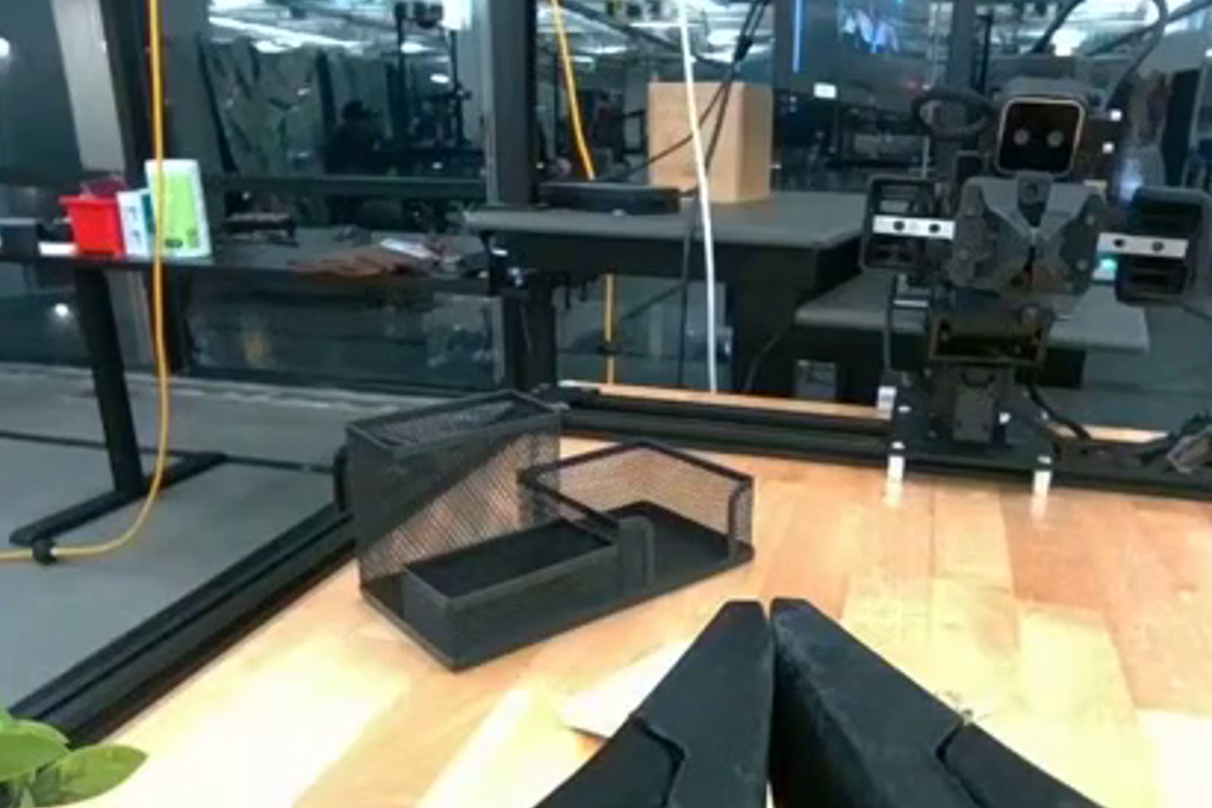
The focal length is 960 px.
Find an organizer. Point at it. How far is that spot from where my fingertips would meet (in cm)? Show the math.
Where the fingertips would meet: at (766, 642), depth ≈ 11.0 cm
Organizer: at (514, 538), depth ≈ 53.7 cm
Forward = object depth − fingertip depth = 53.7 − 11.0 = 42.7 cm
Right of the fingertips ≈ -10.2 cm
Down from the fingertips ≈ 1.6 cm
Straight-line distance = √(forward² + right² + down²) = √(42.7² + (-10.2)² + 1.6²) = 43.9 cm
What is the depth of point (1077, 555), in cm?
59.7
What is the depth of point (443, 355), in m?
3.667
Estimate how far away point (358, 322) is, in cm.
370.2
